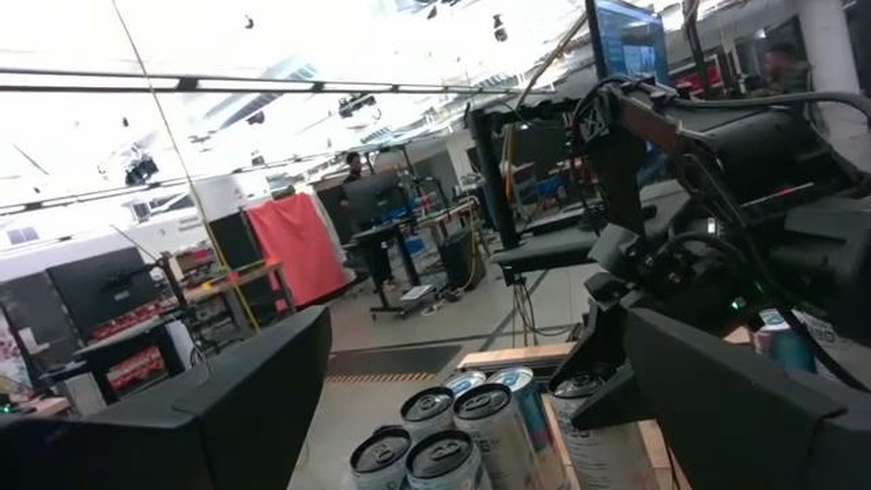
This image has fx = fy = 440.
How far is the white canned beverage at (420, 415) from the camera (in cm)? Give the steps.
Real span ≈ 4.9 cm
Endpoints: (402, 423), (452, 402)
Apparent span = sqrt((452 - 402)^2 + (423 - 402)^2) = 54 px
Distance = focal length * real span / apparent span = 440 * 4.9 / 54 = 39.9 cm
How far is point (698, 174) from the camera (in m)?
0.306
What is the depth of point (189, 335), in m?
3.203
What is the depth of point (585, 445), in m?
0.312
